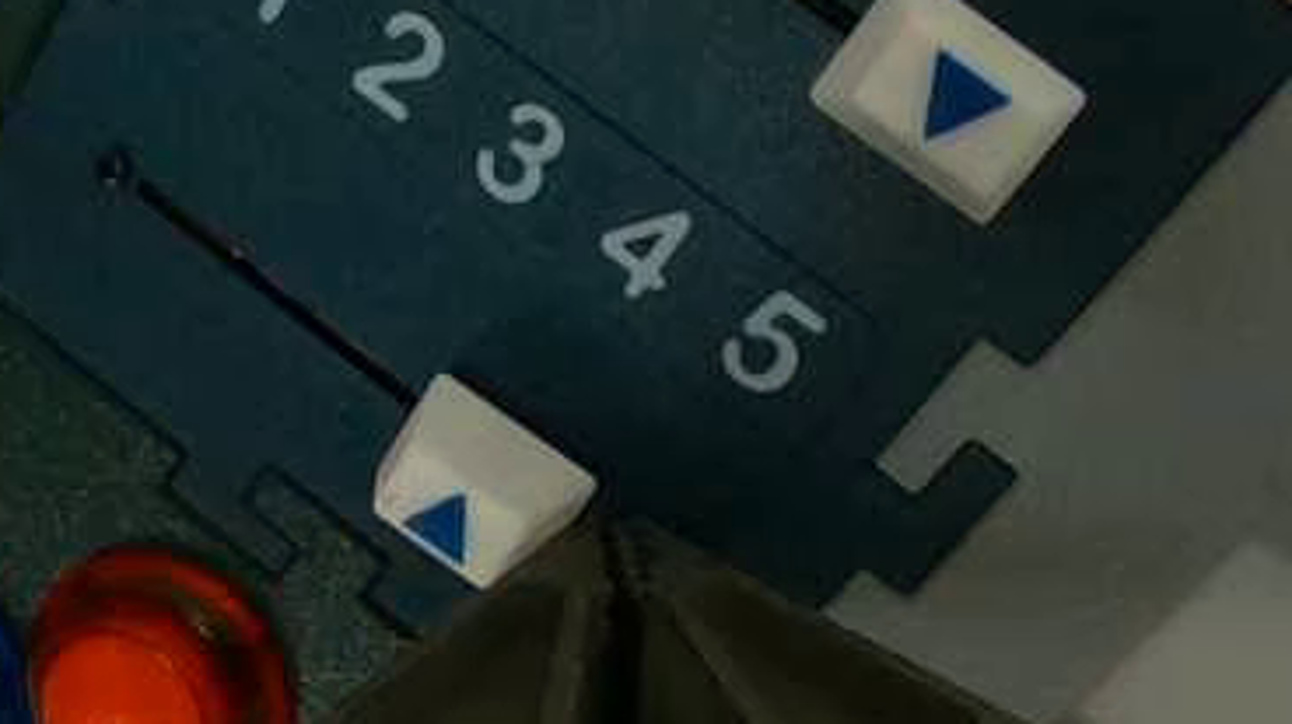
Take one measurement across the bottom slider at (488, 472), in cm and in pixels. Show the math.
Physical span ≈ 1.5 cm
Edges: (431, 554), (522, 425)
Apparent span = √((522 − 431)² + (554 − 425)²) = 158 px
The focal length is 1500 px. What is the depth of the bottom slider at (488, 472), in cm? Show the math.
Depth = focal length × physical span / apparent span = 1500 × 1.5 / 158 = 14.2 cm
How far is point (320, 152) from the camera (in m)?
0.150
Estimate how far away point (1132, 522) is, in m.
0.137
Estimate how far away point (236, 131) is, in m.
0.153
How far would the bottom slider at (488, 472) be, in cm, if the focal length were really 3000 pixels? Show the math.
Depth = focal length × physical span / apparent span = 3000 × 1.5 / 158 = 28.5 cm
